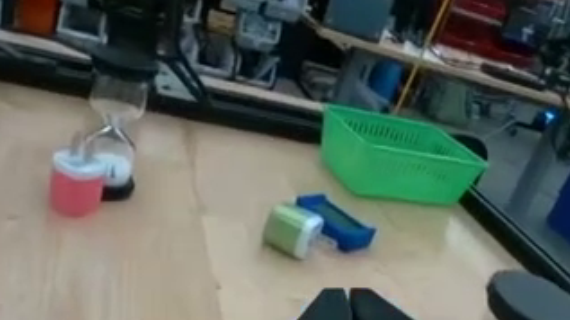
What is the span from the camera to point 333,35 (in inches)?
85.16

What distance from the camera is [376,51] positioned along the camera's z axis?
2197mm

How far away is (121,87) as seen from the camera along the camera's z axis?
1.331 feet

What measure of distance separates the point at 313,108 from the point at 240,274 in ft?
1.28

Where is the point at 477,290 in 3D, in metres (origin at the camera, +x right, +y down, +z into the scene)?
(0.154, 0.104, 0.457)

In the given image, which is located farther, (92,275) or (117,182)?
(117,182)

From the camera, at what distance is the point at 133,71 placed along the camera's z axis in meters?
0.40

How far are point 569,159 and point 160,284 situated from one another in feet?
10.41

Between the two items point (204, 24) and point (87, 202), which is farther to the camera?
point (204, 24)

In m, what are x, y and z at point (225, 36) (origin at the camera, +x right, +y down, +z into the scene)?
(-0.224, -0.461, 2.260)

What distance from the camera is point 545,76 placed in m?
2.70

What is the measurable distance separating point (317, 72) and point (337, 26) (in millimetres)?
1376

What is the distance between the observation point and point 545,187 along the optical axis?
3392 mm

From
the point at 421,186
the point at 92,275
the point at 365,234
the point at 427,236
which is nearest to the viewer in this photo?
the point at 92,275

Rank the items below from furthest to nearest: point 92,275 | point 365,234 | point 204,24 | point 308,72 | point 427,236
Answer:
point 308,72 → point 204,24 → point 427,236 → point 365,234 → point 92,275

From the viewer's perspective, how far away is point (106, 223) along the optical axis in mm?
391

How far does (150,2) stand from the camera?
0.41 metres

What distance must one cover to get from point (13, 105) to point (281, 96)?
0.33 m

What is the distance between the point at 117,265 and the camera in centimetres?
35.1

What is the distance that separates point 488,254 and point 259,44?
1767mm

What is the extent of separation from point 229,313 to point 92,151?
15.4cm

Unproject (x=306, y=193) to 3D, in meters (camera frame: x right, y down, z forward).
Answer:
(0.020, 0.031, 0.535)
